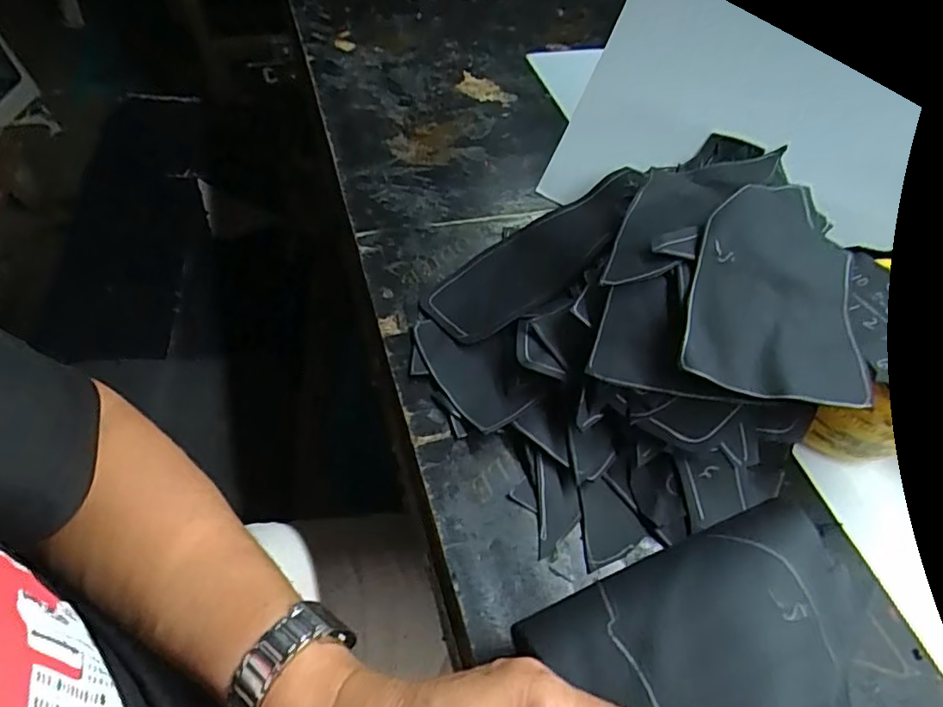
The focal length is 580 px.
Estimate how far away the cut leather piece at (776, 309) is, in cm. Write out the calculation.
Endpoints: (777, 186), (777, 400)
True size ≈ 11.3 cm
Apparent size = 400 - 186 = 214 px
Distance from the camera = focal length * true size / apparent size = 580 * 11.3 / 214 = 30.6 cm
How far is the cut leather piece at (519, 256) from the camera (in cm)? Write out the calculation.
Endpoints: (423, 312), (645, 178)
True size ≈ 18.2 cm
Apparent size = sqrt((645 - 423)^2 + (312 - 178)^2) = 259 px
Distance from the camera = focal length * true size / apparent size = 580 * 18.2 / 259 = 40.8 cm
